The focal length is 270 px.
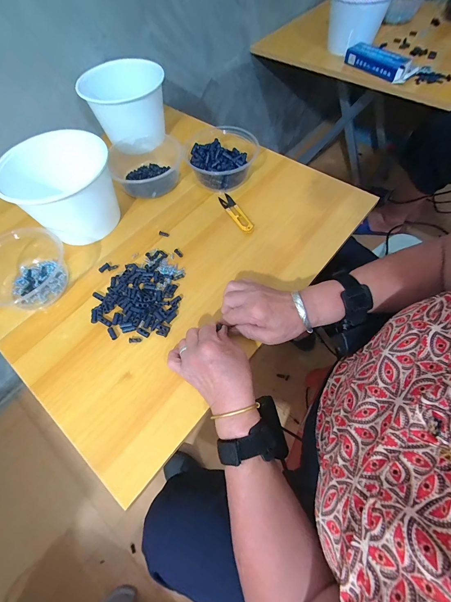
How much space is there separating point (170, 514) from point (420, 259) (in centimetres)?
43.9

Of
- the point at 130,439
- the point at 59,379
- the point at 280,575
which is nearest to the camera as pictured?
the point at 280,575

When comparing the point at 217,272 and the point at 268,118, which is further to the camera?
the point at 268,118

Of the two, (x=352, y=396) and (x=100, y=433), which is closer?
(x=352, y=396)

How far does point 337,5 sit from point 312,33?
9.2 cm

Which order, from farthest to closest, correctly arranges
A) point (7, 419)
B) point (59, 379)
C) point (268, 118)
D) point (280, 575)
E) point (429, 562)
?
point (268, 118) > point (7, 419) > point (59, 379) > point (280, 575) > point (429, 562)

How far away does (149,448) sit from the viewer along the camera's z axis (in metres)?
0.312

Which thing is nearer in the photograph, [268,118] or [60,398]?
[60,398]

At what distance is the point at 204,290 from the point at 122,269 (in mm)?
136

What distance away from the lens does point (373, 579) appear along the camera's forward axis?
15.9 centimetres

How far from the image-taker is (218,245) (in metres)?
0.446

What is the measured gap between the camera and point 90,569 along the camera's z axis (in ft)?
2.045

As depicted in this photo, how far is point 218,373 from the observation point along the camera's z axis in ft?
0.970

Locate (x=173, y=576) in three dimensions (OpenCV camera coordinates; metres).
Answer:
(-0.057, 0.303, 0.301)

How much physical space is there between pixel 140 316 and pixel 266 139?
0.970 metres

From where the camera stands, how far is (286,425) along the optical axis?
73.2cm

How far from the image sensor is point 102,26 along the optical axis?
1.610ft

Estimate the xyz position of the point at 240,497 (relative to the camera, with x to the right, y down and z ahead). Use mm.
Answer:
(15, 189, 264)

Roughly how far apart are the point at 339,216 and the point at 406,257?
0.160 meters

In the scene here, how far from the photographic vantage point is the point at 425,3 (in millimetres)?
611

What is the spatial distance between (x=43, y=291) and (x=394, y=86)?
0.789 m

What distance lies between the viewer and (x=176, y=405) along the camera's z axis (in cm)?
33.3

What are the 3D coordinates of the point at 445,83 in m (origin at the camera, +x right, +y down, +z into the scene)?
(0.481, -0.475, 0.600)
